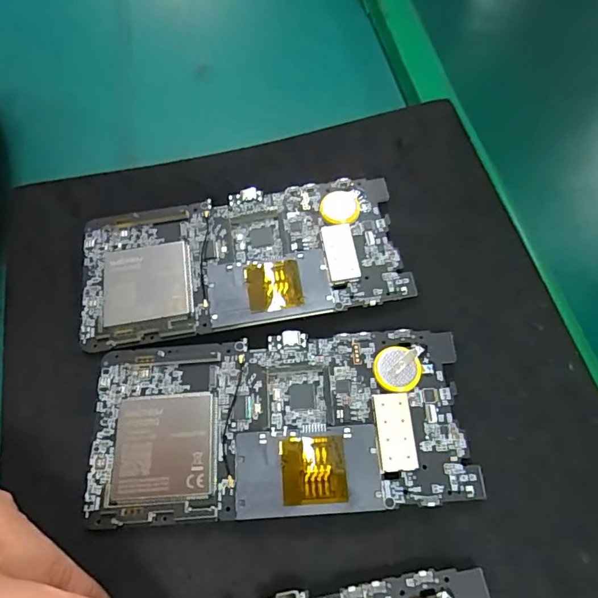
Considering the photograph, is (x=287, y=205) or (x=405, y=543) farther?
(x=287, y=205)

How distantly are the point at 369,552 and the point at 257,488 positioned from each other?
1.97 inches

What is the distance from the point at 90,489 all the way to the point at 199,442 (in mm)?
47

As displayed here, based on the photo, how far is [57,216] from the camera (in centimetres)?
24.0

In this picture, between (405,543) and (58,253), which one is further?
(58,253)

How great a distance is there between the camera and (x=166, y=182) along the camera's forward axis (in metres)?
0.251

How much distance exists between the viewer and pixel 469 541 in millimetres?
175

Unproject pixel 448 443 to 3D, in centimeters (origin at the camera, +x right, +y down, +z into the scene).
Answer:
(6.0, 5.8, 18.3)

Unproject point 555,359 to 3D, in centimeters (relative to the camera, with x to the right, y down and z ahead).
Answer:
(11.1, 2.6, 19.6)

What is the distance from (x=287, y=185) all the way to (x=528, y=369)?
14.4 cm

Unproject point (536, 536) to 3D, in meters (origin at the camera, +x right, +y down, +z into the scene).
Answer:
(0.090, 0.090, 0.172)

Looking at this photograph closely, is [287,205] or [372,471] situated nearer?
[372,471]

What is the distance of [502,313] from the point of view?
20.5 cm

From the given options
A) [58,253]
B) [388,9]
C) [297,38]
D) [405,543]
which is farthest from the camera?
[297,38]

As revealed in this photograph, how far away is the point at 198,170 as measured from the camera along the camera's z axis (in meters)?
0.251

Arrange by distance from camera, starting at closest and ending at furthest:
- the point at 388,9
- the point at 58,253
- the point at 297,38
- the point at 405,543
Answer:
the point at 405,543 < the point at 58,253 < the point at 388,9 < the point at 297,38

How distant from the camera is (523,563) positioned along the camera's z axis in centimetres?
16.9

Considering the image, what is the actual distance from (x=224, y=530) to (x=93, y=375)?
89mm

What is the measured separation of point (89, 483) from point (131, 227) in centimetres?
12.1

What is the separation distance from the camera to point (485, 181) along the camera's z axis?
0.229m

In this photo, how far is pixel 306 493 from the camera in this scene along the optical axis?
0.579 ft

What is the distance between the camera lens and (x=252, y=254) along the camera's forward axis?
0.224 meters
